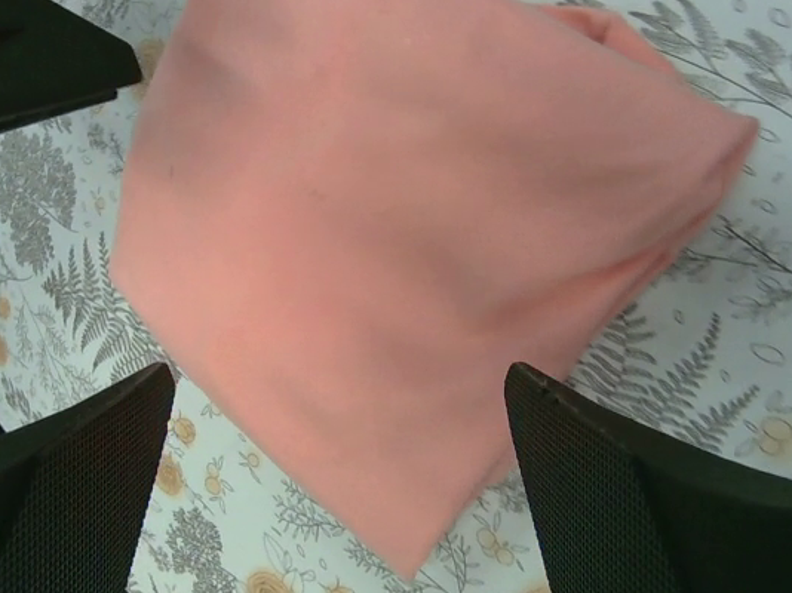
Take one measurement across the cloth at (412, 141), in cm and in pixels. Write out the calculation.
Physical size ≈ 21.9 cm
Opposite edges: (211, 397), (522, 3)
Size in the image = √((522 - 211)² + (397 - 3)²) = 502 px
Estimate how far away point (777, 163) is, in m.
0.192
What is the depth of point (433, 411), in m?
0.238
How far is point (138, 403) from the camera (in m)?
0.124
